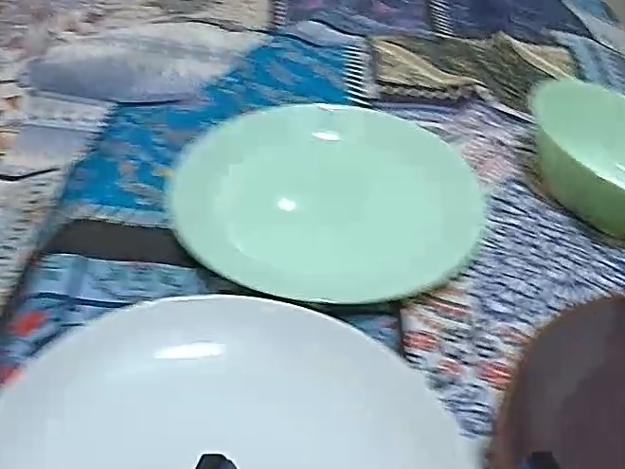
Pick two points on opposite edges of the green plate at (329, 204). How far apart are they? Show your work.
Actual span ≈ 17.8 cm
Edge pixels: (167, 190), (482, 217)
Span in the image = √((482 − 167)² + (217 − 190)²) = 316 px
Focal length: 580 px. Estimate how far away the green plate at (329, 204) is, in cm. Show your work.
Distance = focal length × actual span ÷ span in the image = 580 × 17.8 ÷ 316 = 32.7 cm
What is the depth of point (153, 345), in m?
0.233
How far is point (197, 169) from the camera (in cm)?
32.2
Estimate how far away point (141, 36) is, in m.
0.487
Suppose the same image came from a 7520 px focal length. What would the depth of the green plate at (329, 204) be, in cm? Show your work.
Distance = focal length × actual span ÷ span in the image = 7520 × 17.8 ÷ 316 = 423.6 cm
